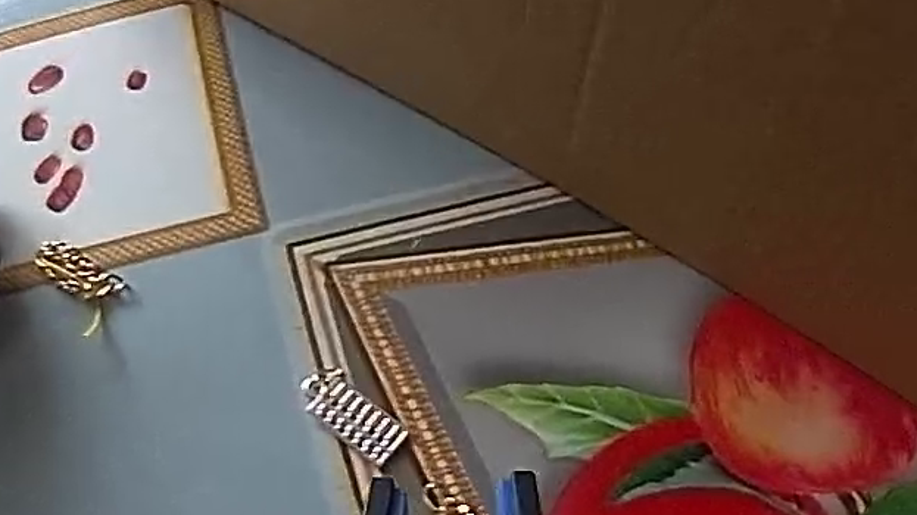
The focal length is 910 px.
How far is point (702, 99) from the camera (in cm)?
15.2
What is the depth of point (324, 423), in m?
0.173
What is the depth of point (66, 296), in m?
0.181
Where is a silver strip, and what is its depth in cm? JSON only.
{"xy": [355, 421], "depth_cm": 17.2}
